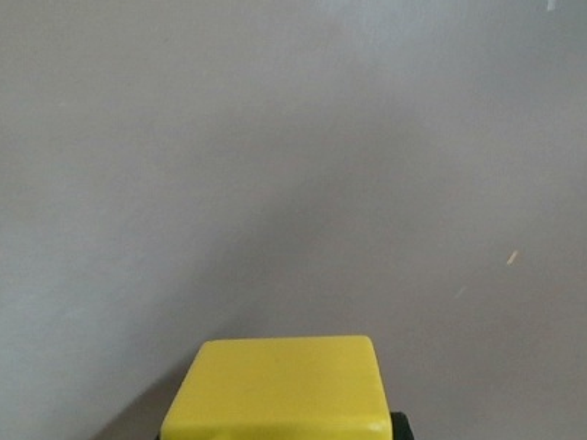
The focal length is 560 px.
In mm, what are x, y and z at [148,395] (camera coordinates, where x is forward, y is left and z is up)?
(449, 114, -140)

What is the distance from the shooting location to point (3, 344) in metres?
0.445

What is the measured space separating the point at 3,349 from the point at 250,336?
0.638 feet

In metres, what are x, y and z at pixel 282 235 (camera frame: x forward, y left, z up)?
(0.407, 0.007, -0.012)

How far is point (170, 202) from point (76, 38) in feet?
0.407

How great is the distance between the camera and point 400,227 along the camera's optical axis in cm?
40.0

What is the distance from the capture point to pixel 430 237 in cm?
40.0

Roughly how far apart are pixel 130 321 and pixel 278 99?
0.202 metres

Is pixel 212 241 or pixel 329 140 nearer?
pixel 329 140

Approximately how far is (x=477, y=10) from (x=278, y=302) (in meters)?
0.244

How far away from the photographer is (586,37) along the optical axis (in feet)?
1.171

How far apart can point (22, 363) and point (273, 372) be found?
37.3 centimetres

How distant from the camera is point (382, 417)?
125mm

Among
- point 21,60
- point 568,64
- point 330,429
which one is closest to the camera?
point 330,429

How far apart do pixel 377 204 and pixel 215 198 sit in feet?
0.375

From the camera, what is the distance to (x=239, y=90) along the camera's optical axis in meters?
0.382

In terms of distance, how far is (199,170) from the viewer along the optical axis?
15.71 inches

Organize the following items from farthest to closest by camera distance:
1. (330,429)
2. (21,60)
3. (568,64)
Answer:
(21,60)
(568,64)
(330,429)

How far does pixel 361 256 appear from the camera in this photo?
0.407 metres

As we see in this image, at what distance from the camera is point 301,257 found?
0.411 m

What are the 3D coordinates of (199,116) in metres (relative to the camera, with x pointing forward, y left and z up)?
(0.389, 0.063, 0.070)

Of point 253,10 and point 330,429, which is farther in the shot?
point 253,10

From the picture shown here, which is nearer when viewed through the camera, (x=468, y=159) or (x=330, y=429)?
(x=330, y=429)
